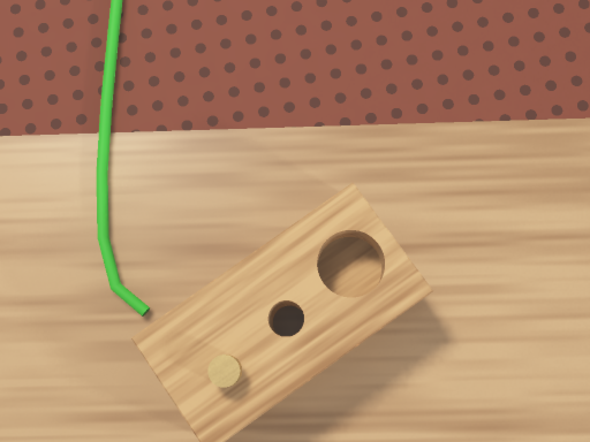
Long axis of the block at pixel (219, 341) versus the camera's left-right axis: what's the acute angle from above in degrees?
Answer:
35
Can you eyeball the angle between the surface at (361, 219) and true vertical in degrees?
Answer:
90
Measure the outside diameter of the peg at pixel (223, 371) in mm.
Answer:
11
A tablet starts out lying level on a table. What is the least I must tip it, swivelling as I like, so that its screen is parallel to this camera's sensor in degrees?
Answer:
10
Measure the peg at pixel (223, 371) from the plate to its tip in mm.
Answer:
8
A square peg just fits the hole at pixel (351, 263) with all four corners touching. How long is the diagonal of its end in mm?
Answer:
23
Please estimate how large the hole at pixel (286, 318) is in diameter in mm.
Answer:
12
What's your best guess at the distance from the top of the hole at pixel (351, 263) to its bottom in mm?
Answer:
16
